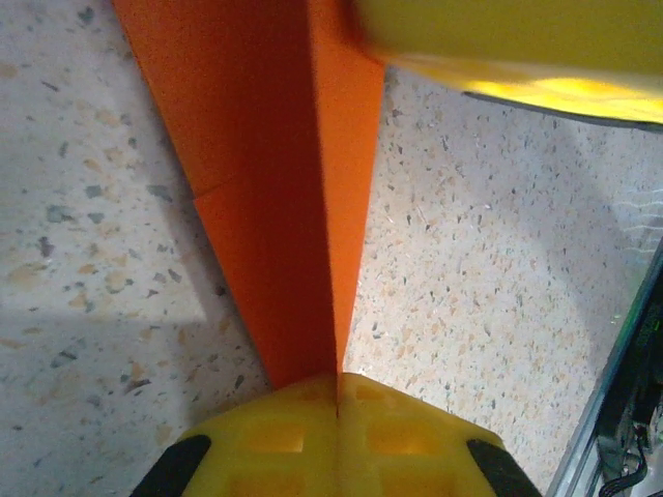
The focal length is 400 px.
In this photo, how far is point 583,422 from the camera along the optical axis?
22.1 cm

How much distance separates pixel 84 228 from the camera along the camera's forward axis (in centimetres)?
6.2

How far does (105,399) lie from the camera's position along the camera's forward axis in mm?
65

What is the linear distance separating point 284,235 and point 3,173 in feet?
0.143

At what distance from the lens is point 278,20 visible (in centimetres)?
6.4

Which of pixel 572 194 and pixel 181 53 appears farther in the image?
pixel 572 194

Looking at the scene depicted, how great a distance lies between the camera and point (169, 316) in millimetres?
71

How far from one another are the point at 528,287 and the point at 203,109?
14.6 cm

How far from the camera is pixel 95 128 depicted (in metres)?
0.062

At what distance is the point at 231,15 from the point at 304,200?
34 mm

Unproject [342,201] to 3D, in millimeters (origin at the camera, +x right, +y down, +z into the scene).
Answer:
(2, -10, 86)

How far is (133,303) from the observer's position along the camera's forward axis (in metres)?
0.067

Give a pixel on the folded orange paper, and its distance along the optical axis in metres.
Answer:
(270,207), 0.076 metres

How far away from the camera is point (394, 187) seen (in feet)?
0.352

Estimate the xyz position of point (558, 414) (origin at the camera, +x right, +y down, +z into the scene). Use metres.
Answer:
(0.112, 0.082, 0.196)

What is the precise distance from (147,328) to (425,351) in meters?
0.081

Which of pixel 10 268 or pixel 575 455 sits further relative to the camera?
pixel 575 455

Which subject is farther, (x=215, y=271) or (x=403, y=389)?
(x=403, y=389)
